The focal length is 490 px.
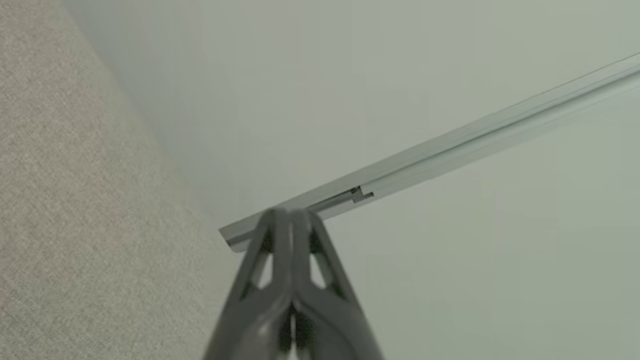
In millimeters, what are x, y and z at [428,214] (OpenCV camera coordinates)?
(183, 59, 831)

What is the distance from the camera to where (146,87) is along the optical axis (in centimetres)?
67.4

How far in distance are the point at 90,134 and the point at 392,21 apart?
18.21 inches

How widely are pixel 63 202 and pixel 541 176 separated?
74.5cm

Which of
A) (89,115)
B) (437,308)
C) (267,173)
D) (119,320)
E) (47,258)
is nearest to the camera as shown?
(47,258)

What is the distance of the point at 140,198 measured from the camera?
0.346 m

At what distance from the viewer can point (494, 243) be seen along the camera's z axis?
2.840 feet

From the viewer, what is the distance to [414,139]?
2.483 feet

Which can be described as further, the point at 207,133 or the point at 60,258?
the point at 207,133

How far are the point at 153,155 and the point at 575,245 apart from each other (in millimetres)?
770

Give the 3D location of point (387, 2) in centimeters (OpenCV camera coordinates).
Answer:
(8.9, -23.5, 65.2)

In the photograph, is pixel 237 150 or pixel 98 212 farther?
pixel 237 150

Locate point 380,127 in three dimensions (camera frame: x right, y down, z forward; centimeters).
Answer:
(9.1, -7.9, 74.1)

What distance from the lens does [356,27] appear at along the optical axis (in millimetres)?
664

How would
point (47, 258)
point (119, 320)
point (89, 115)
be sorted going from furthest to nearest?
1. point (89, 115)
2. point (119, 320)
3. point (47, 258)

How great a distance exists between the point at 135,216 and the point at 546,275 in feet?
2.651

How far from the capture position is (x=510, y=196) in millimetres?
826

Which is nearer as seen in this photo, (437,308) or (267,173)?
(267,173)

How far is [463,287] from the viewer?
90.4 cm

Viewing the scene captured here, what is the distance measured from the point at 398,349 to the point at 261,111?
55.4cm

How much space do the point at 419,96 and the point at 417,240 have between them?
265 mm

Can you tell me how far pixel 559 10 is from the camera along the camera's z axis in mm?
677

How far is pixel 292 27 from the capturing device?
2.152ft
